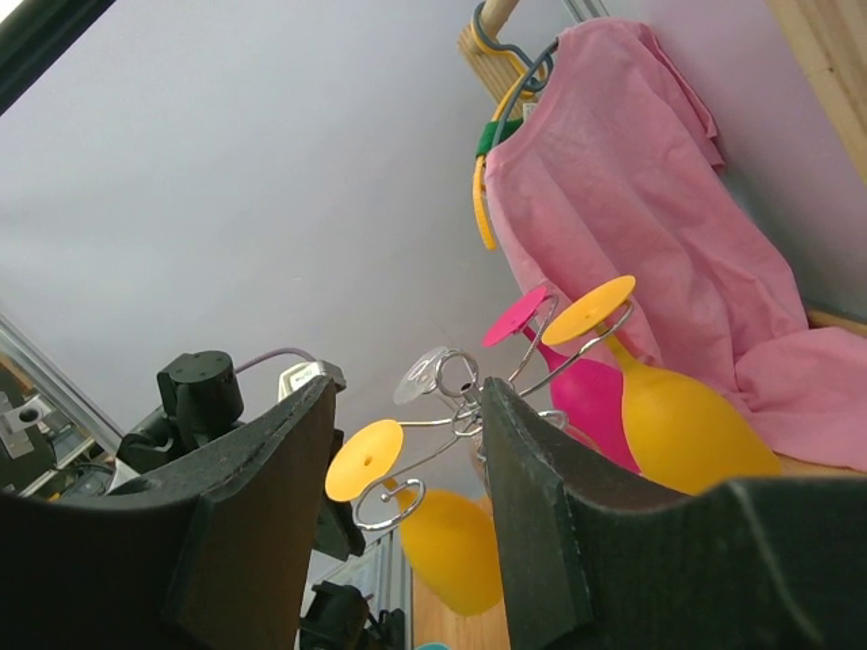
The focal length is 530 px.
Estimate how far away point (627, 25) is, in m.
0.652
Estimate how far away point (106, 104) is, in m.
0.771
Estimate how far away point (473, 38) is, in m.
0.636
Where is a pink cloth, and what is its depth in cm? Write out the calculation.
Position in the image: (606, 190)
Endpoints: (543, 96), (791, 455)
Size in pixels = √((791 − 543)² + (455 − 96)²) = 436 px
True size ≈ 47.4 cm
Depth = focal length × true size ÷ size in pixels = 530 × 47.4 ÷ 436 = 57.6 cm
